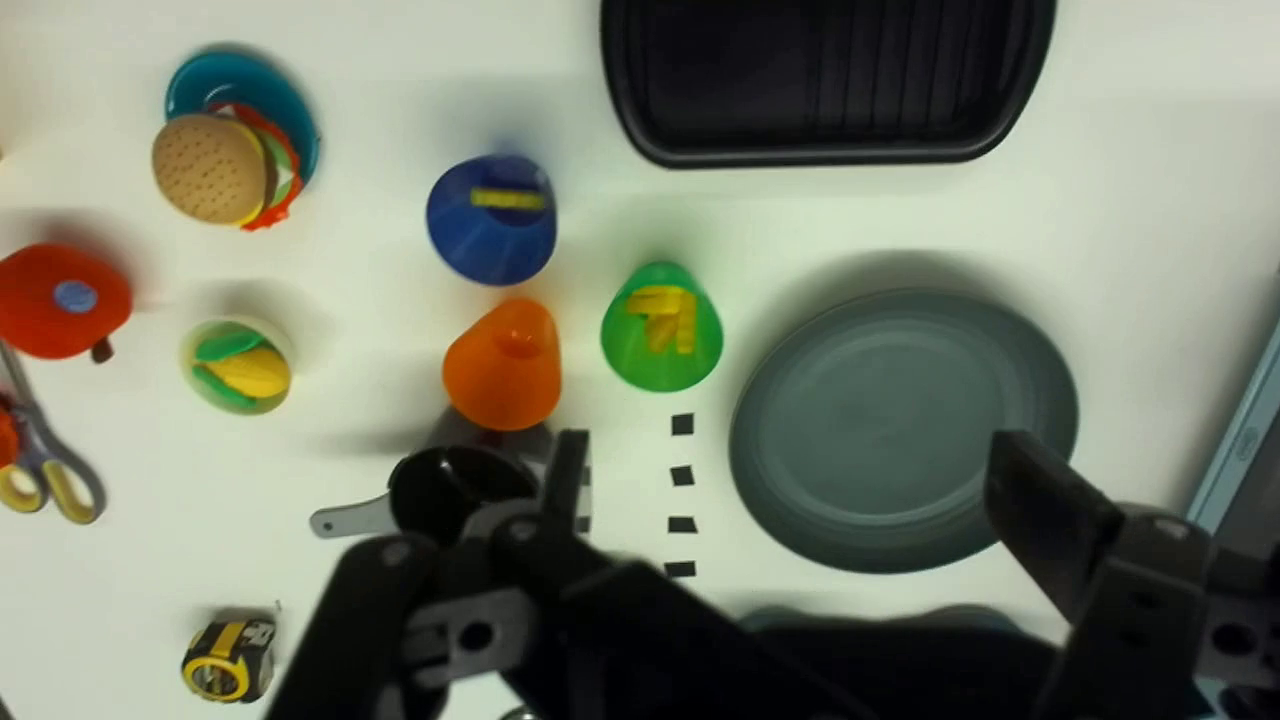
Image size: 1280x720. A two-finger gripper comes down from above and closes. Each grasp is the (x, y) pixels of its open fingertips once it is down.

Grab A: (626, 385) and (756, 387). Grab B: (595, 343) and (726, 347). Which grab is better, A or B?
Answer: B

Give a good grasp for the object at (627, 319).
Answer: [[597, 308], [728, 314]]

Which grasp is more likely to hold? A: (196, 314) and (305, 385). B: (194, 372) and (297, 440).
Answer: A

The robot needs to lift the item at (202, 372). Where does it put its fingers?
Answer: [[196, 314], [296, 398]]

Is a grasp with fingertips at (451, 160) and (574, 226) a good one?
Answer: Yes

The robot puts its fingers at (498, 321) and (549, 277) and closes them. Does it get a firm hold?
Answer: No

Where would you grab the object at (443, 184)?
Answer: [[452, 156], [565, 239]]

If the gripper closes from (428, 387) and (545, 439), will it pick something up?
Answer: No

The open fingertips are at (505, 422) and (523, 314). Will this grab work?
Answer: No

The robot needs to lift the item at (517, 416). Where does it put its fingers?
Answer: [[444, 341], [567, 392]]

